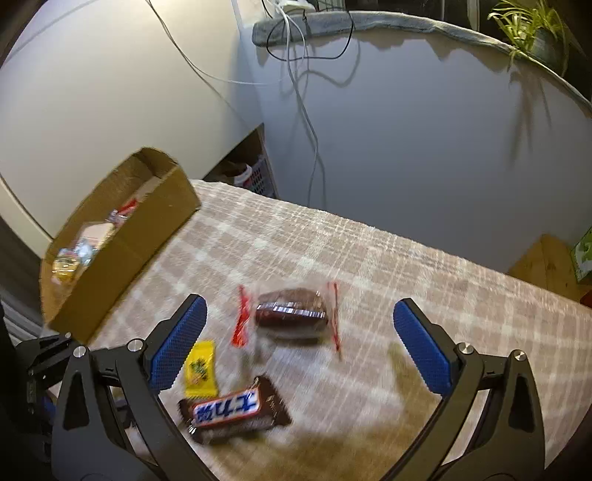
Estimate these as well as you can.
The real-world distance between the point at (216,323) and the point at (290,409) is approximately 4 inches.
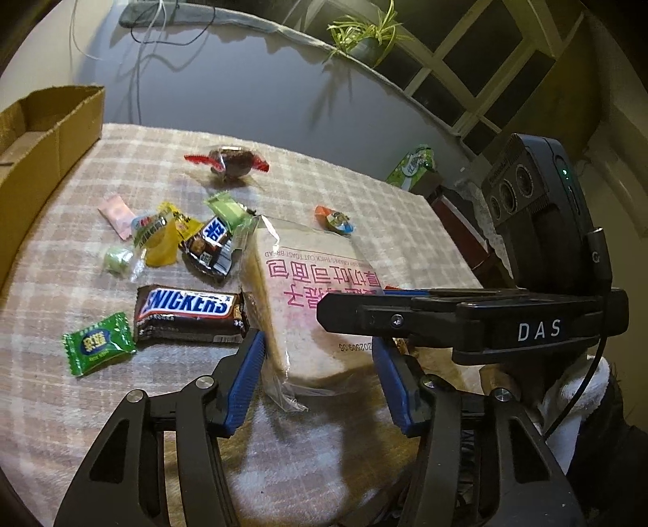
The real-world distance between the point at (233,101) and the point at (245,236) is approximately 24 inches.
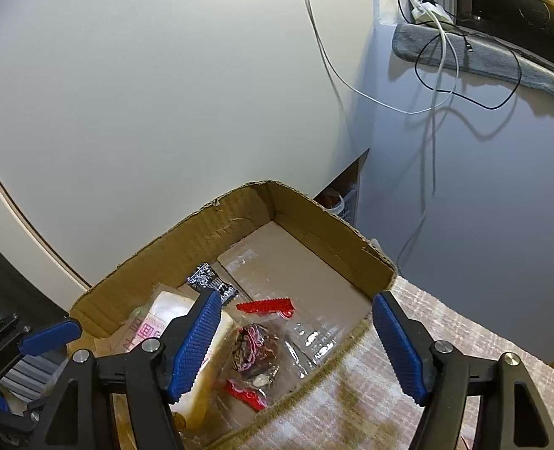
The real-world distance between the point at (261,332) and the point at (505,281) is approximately 27 inches.
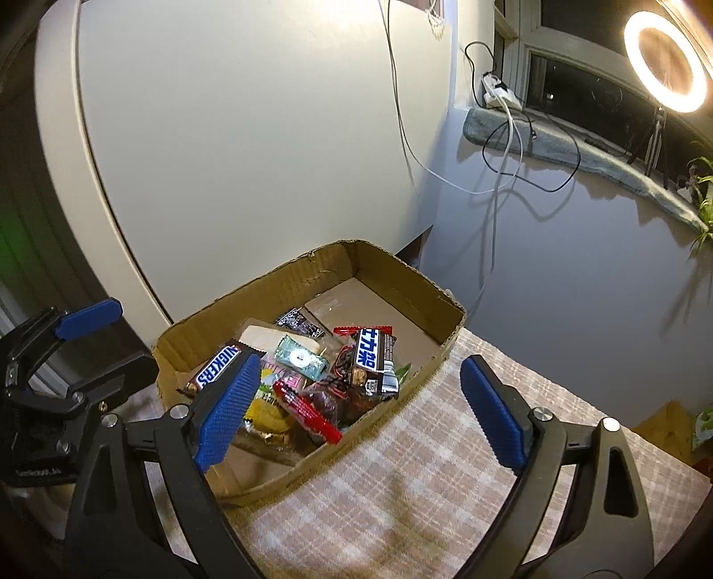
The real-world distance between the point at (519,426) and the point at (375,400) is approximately 5 inches.
